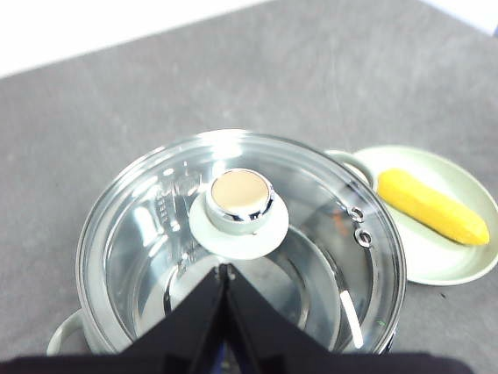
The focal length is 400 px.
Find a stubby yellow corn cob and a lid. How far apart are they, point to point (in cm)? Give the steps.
Stubby yellow corn cob: at (448, 217), depth ≈ 45.1 cm
Lid: at (319, 252), depth ≈ 38.7 cm
Difference across the image ≈ 16.3 cm
Depth difference = 45.1 − 38.7 = 6.4 cm
Straight-line distance = √(difference across the image² + depth difference²) = √(16.3² + 6.4²) = 17.5 cm
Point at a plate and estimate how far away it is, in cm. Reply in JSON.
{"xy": [438, 261], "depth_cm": 44.7}
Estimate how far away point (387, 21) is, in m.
0.810
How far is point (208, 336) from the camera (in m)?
0.091
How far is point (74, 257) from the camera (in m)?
0.455
